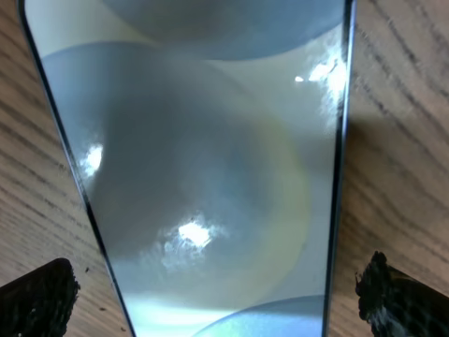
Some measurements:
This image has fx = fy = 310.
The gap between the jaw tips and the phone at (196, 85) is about 6 cm.
